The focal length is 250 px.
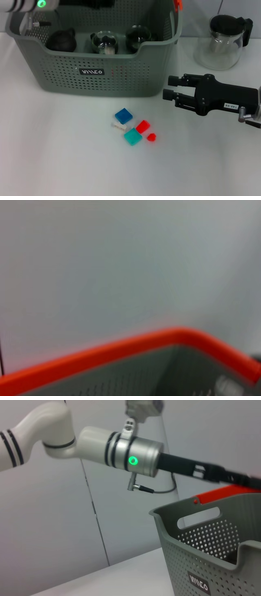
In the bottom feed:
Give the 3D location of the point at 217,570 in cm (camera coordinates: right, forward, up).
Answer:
(10.6, 31.3, -9.0)

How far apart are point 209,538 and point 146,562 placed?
250 millimetres

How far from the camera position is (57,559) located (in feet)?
2.759

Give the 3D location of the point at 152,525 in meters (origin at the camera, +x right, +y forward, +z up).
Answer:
(0.070, 0.890, -0.095)

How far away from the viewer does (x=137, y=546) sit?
0.890m

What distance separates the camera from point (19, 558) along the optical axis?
0.817 m

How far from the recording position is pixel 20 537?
80.9 centimetres

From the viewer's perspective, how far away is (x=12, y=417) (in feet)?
2.504

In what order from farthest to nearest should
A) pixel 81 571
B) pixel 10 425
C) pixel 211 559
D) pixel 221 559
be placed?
1. pixel 81 571
2. pixel 10 425
3. pixel 221 559
4. pixel 211 559

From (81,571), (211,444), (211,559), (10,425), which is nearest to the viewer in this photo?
(211,559)

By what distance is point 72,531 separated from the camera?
2.754 ft

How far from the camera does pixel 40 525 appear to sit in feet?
2.679

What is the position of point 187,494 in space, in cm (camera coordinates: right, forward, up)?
(18.4, 83.0, 1.3)

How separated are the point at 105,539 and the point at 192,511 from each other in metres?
0.401

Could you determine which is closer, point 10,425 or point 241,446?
point 241,446

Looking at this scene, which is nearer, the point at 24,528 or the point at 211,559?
the point at 211,559

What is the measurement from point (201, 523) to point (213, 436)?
24.4 cm

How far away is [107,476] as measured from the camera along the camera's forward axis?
2.756 ft

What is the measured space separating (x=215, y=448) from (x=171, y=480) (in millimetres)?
245

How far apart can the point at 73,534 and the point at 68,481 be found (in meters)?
0.179

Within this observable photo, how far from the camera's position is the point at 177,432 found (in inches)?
31.08

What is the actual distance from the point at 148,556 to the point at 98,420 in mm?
469
